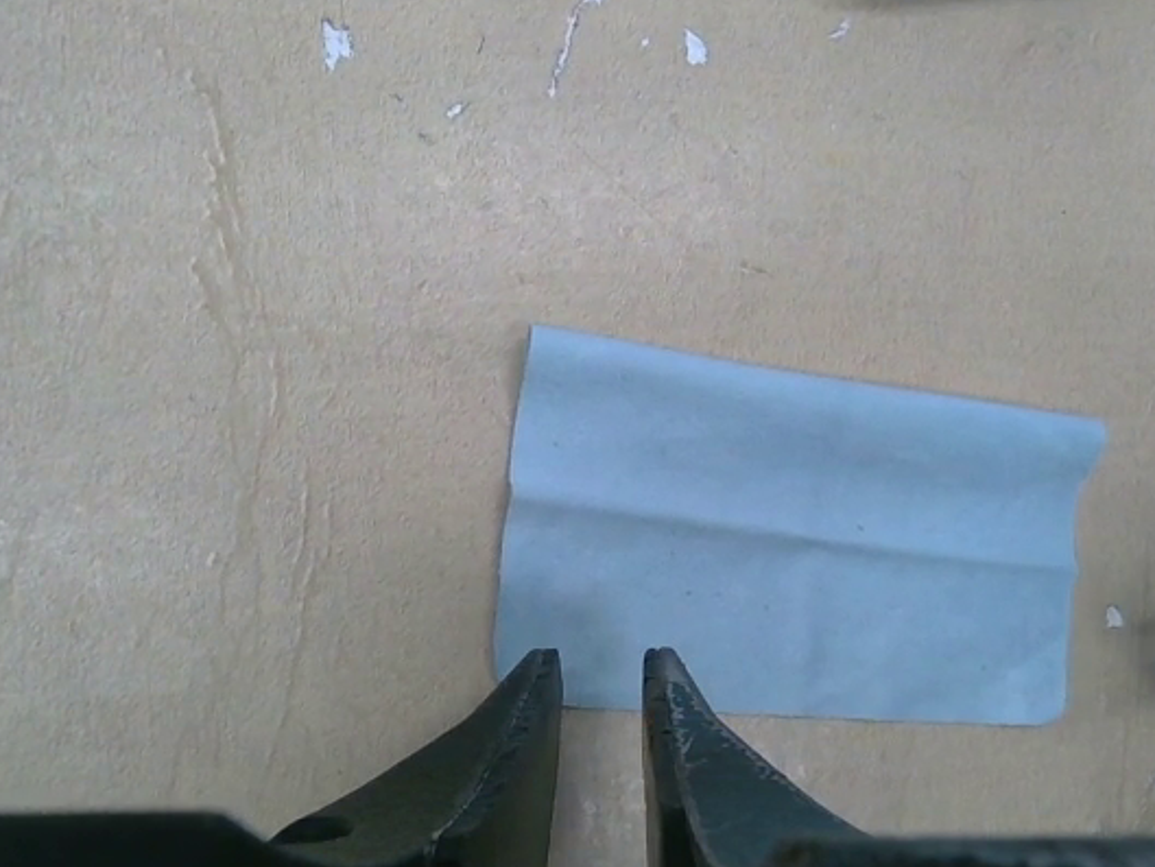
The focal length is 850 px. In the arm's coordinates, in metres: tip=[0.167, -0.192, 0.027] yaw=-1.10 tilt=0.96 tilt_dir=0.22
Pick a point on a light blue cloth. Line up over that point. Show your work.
Light blue cloth: at (843, 549)
Going straight down, the gripper lands at: (578, 661)
Error right in the image ≈ 0.058 m
Error up in the image ≈ 0.022 m
Image right, in the arm's axes = (cos(yaw), sin(yaw)) = (cos(-1.10), sin(-1.10)) = (0.454, -0.891)
Image up, in the arm's axes = (-sin(yaw), cos(yaw)) = (0.891, 0.454)
Move = error right * image right + error up * image up = 0.058 * (0.454, -0.891) + 0.022 * (0.891, 0.454) = (0.046, -0.042) m
Goal = tip + move = (0.167, -0.192) + (0.046, -0.042) = (0.213, -0.234) m
Length of the move = sqrt(0.046^2 + (-0.042)^2) = 0.062 m
Lined up already (within 0.02 m)? 0.062 >= 0.02, so no
